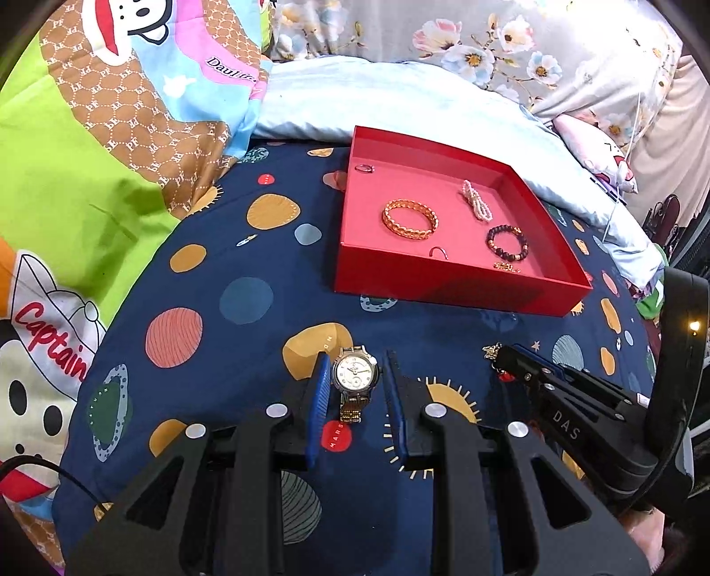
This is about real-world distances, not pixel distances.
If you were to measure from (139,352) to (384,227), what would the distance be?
0.24m

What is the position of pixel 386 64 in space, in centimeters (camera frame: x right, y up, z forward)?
(12.4, 88.7, 80.8)

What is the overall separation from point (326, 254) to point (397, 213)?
10.1 cm

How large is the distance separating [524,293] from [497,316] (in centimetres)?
3.2

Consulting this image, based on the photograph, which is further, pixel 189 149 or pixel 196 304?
pixel 189 149

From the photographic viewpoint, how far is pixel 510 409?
0.551 feet

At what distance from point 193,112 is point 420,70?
3.122 feet

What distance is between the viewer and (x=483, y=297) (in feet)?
0.67

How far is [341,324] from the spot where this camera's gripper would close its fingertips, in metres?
0.06

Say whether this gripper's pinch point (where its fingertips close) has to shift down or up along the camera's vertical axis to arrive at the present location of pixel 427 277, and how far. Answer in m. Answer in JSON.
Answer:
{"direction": "up", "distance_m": 0.042}

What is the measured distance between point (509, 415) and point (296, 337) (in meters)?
0.17

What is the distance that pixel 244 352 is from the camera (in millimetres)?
167

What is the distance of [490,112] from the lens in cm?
71.1

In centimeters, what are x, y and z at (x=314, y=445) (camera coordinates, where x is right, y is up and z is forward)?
(-1.2, -4.9, 7.3)

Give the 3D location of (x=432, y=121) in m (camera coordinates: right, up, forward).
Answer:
(0.149, 0.322, 0.441)

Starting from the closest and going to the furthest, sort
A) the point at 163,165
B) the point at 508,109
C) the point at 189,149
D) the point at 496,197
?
the point at 163,165, the point at 189,149, the point at 496,197, the point at 508,109

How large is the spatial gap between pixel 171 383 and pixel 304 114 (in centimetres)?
39.5

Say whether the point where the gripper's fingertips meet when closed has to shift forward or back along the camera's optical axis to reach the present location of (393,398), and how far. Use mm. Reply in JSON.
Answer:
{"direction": "back", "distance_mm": 42}

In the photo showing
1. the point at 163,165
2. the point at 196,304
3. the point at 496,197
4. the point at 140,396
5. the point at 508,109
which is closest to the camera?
the point at 140,396

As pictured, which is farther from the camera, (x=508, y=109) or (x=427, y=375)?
(x=508, y=109)

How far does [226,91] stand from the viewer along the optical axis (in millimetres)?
304

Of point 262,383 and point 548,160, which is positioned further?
point 548,160

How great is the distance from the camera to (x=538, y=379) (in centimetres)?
13.7

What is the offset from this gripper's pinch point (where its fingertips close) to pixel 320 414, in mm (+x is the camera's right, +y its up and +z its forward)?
(-12, -10, -43)

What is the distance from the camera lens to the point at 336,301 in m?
0.20

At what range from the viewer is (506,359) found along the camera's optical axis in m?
0.18

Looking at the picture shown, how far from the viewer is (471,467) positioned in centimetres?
5.3
